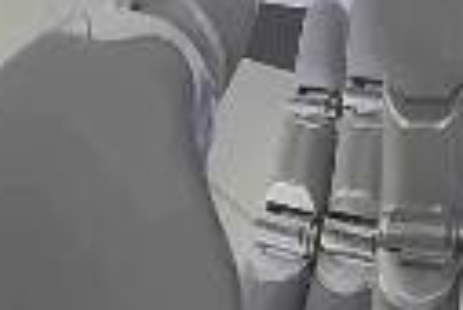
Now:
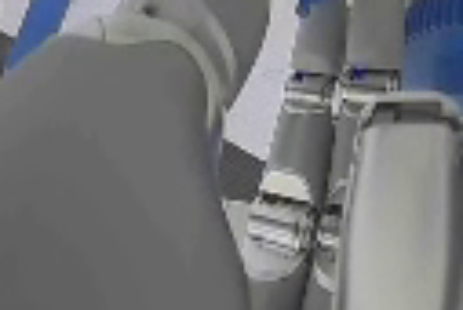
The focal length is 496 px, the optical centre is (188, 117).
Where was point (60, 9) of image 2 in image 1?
out of view
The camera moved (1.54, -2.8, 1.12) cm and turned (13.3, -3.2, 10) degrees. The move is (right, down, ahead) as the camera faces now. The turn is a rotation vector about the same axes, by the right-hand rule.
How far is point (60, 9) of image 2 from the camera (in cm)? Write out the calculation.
Match in image 1: out of view, so can't triangulate
Depth ≈ 18.9 cm
